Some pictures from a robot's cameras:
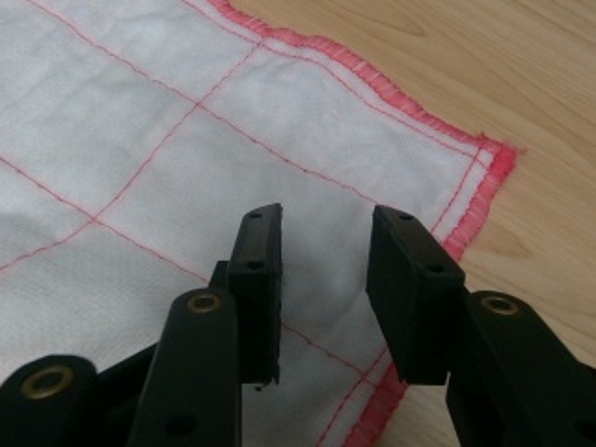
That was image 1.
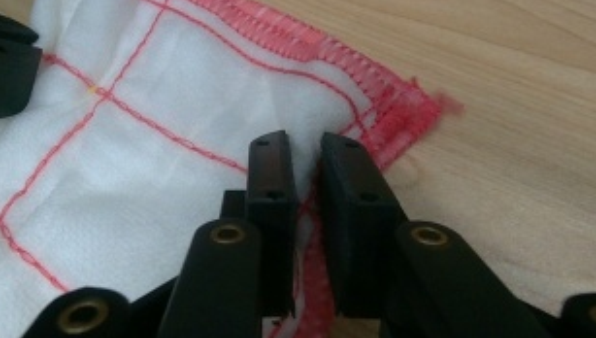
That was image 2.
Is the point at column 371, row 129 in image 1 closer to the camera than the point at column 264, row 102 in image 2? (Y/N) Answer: N
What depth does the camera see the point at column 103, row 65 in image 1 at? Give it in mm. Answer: 128
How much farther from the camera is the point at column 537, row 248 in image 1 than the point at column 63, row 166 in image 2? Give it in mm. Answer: 32
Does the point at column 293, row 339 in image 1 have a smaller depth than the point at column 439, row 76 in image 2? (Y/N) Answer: Y
